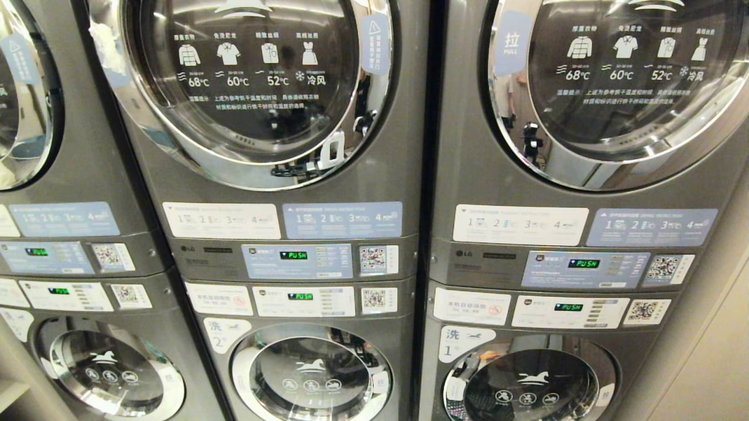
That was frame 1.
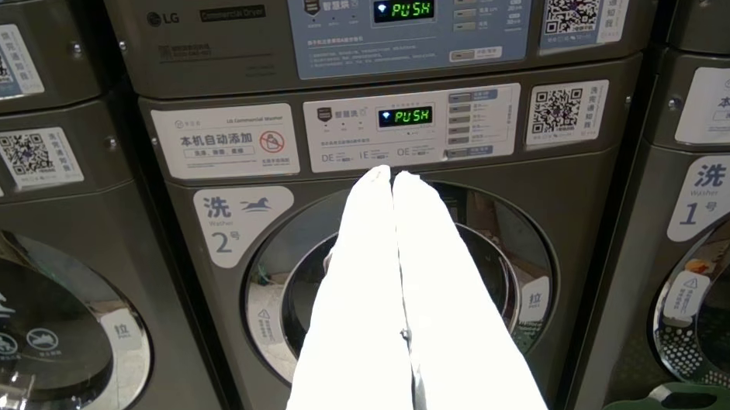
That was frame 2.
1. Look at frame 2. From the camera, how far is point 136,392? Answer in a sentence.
Relative to the camera, point 136,392 sits at a depth of 98.9 cm.
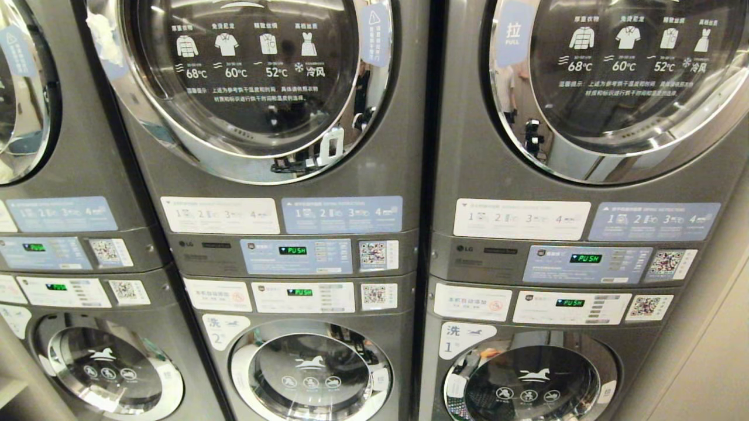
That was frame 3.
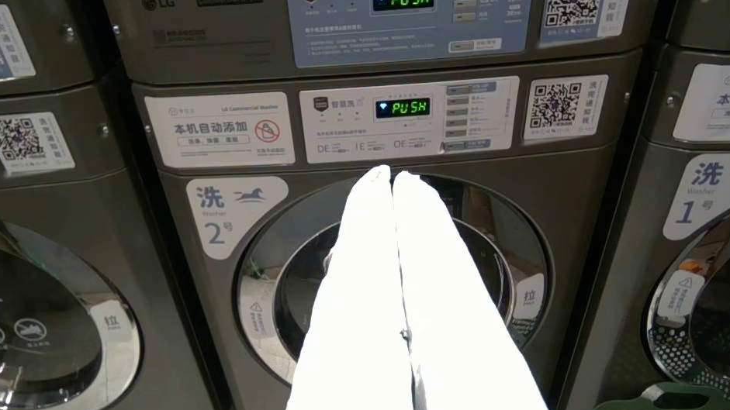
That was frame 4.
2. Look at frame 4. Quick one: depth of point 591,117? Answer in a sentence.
The image puts point 591,117 at a depth of 70.9 cm.
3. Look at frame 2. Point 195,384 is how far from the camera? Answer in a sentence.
Relative to the camera, point 195,384 sits at a depth of 102.0 cm.
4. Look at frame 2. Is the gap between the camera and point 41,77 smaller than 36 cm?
No
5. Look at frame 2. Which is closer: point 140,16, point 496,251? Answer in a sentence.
Of point 140,16 and point 496,251, the shallower in depth is point 140,16.
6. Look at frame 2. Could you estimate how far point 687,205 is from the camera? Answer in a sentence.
In camera coordinates, point 687,205 has a depth of 77.0 cm.
